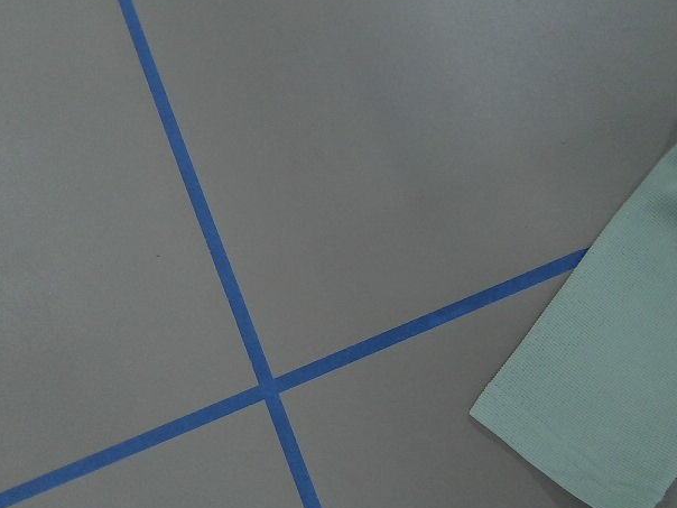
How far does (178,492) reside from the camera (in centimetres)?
32.6

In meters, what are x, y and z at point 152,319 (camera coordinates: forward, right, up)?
(0.349, -0.124, -0.044)

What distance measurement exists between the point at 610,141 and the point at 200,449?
0.350 meters

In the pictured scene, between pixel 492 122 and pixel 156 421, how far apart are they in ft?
1.009

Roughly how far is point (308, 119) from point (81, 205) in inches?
6.77

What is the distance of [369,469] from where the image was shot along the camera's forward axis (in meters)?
0.327

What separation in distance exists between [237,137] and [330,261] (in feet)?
0.373

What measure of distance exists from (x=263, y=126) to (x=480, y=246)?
17.5 centimetres

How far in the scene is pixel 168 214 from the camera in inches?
14.33

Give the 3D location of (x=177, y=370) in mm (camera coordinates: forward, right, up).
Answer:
(341, -106, -77)

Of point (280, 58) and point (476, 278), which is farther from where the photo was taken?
point (280, 58)

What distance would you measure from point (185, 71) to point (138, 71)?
0.116 ft

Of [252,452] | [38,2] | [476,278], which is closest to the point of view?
[252,452]

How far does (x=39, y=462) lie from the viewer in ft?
1.082

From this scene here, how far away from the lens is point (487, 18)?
39.5cm

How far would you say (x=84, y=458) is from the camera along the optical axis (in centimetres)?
33.0

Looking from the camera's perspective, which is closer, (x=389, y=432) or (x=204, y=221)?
(x=389, y=432)

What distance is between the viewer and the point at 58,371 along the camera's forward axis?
1.122ft

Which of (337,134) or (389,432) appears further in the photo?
(337,134)

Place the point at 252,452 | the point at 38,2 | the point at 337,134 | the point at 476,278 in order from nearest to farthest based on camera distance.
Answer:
the point at 252,452 → the point at 476,278 → the point at 337,134 → the point at 38,2

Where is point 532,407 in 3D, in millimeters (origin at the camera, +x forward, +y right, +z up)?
(331, 124, -98)

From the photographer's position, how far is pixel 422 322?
1.136ft

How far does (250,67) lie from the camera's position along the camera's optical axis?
38.8 centimetres
